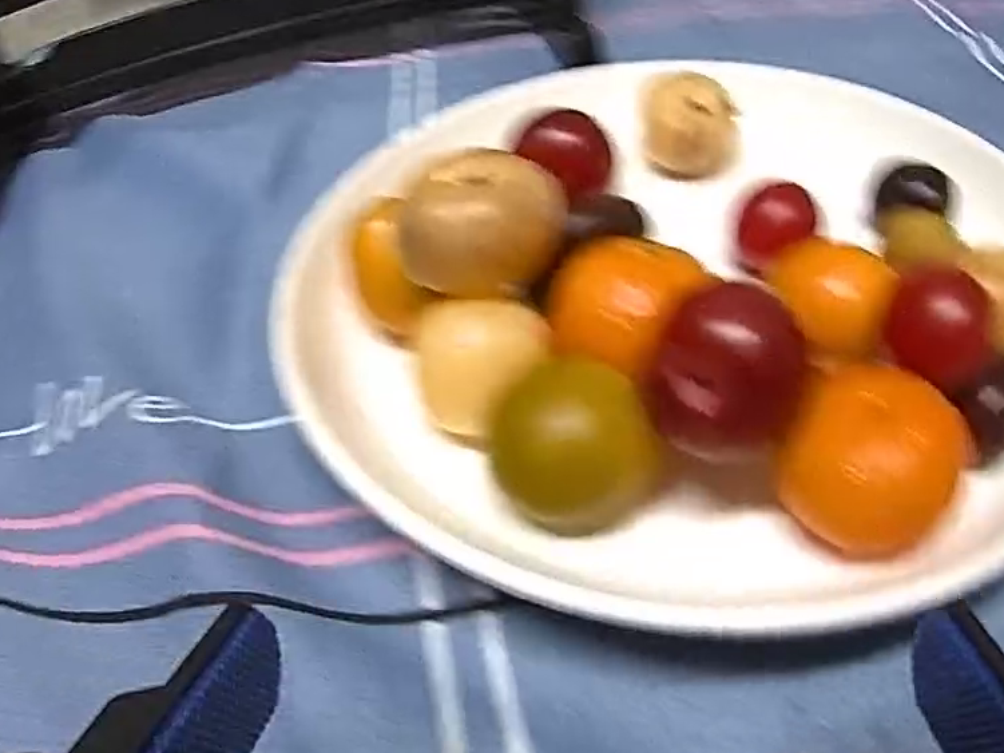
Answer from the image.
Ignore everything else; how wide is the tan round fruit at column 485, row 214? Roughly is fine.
4 cm
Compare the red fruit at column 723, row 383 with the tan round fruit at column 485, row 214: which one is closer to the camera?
the red fruit
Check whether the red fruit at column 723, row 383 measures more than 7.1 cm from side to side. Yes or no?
no
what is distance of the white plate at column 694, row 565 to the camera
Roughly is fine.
19 cm
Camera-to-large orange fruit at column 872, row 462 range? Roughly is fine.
17 cm
